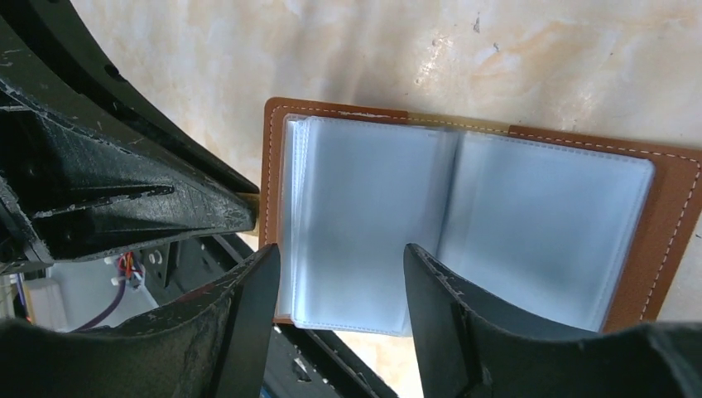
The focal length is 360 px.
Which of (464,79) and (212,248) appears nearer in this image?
(464,79)

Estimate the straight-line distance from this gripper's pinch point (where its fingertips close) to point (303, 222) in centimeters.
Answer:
2.0

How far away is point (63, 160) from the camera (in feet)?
0.43

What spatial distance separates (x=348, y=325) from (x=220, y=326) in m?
0.10

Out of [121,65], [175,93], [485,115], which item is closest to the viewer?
[485,115]

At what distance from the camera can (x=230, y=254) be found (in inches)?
11.28

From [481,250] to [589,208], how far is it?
40 millimetres

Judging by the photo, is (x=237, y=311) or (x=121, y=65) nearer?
(x=237, y=311)

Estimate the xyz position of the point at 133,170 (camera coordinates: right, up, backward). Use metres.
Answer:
(-0.083, 0.012, -0.136)

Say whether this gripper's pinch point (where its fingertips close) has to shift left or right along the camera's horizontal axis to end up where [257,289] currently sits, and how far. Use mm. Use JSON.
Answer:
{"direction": "left", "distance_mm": 24}

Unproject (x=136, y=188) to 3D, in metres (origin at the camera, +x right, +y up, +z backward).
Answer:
(-0.085, 0.005, -0.140)

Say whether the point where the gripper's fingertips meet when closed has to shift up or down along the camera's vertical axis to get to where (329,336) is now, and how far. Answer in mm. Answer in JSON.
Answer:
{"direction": "down", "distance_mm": 64}

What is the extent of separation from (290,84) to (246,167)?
68 millimetres

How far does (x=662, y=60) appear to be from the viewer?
4.15 inches

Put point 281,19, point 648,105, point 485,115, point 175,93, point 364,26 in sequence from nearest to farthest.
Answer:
1. point 648,105
2. point 485,115
3. point 364,26
4. point 281,19
5. point 175,93

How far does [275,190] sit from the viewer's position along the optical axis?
151 mm

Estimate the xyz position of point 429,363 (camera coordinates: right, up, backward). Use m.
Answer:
(0.023, -0.047, -0.104)

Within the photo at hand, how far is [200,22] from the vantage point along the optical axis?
0.24 metres

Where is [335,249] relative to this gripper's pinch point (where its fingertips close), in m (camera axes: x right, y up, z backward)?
(-0.003, 0.000, -0.005)

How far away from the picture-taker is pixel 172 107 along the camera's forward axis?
0.939ft

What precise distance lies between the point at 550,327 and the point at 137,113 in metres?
0.16

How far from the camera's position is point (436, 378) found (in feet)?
0.31

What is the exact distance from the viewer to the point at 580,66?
0.387 feet

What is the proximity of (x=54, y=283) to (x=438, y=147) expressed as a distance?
748 millimetres

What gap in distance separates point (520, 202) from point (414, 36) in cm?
8.1

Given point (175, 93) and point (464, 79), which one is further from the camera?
point (175, 93)

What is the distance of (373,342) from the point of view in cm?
19.8
